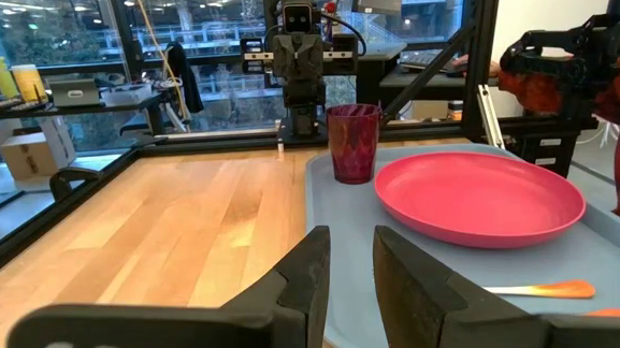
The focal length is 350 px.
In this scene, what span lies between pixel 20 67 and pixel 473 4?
251.3cm

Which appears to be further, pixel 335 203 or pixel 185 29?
pixel 185 29

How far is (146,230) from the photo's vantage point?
0.47m

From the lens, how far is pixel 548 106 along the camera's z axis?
2.717 ft

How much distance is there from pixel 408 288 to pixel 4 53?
413.3 centimetres

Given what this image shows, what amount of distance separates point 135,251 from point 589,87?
35.72 inches

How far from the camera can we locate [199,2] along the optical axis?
9.945ft

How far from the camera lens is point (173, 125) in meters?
2.70

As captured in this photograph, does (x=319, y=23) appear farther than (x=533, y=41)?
No

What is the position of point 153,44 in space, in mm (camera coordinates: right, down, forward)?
(-1430, -1180, 3204)

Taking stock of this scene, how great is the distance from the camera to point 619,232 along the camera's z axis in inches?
14.35

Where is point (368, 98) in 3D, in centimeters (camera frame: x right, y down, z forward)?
(19.1, -24.8, 114.2)

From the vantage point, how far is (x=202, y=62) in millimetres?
3193

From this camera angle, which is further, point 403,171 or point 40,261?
point 403,171

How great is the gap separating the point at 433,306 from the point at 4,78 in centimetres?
304.2

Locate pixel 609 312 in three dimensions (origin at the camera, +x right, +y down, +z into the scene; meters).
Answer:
(0.256, 0.118, 0.286)

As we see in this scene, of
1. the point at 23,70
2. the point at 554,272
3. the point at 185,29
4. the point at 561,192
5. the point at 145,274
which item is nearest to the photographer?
the point at 554,272

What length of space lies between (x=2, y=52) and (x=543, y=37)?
396.6cm

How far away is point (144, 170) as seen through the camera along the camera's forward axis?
688 mm

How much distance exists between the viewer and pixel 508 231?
1.317 ft

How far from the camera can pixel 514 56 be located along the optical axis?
2.988ft

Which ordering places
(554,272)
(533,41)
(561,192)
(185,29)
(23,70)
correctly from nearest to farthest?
(554,272), (561,192), (533,41), (23,70), (185,29)

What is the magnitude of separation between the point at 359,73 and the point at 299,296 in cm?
112.0
